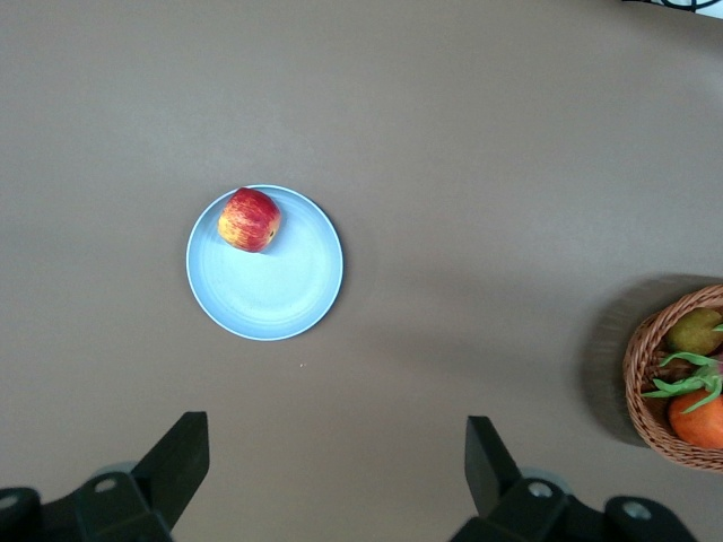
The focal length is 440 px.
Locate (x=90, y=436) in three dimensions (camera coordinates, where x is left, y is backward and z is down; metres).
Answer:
(0.390, -0.617, 0.229)

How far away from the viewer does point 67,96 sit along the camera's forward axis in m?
0.55

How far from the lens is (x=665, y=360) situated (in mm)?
517

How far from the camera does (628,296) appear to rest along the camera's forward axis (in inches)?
23.23

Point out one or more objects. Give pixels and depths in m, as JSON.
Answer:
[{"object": "apple", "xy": [250, 219], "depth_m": 0.504}, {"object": "blue plate", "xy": [271, 288], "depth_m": 0.581}]

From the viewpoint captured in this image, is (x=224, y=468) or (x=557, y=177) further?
(x=224, y=468)

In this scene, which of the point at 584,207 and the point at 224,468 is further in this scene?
the point at 224,468

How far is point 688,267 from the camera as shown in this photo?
0.58 m

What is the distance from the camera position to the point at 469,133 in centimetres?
56.1

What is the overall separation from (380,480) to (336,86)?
1.780 feet

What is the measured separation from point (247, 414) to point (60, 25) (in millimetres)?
556

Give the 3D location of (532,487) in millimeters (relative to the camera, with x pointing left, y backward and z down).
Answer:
(-41, -106, 52)

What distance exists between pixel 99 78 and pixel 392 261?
0.44 m

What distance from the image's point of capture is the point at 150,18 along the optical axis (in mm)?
542

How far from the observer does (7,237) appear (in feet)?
1.90

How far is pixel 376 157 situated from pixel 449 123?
102mm

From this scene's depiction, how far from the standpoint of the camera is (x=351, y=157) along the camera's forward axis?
565mm
